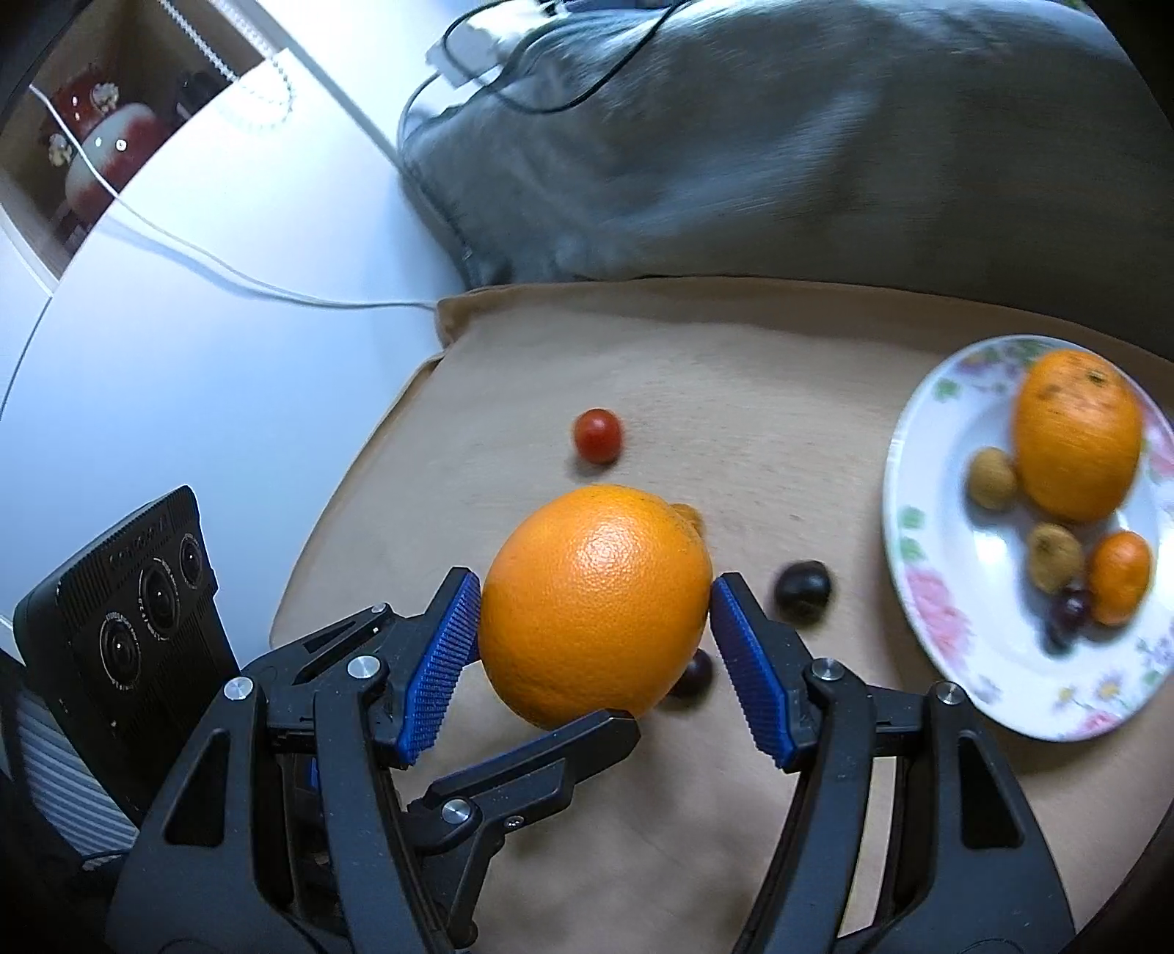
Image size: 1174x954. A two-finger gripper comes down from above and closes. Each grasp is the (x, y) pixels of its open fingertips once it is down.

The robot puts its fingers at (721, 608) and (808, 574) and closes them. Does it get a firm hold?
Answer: No

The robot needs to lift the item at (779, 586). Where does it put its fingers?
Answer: [[749, 606], [856, 578]]

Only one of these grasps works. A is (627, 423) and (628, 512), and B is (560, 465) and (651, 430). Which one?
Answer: B

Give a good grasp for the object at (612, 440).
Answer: [[570, 470], [637, 415]]

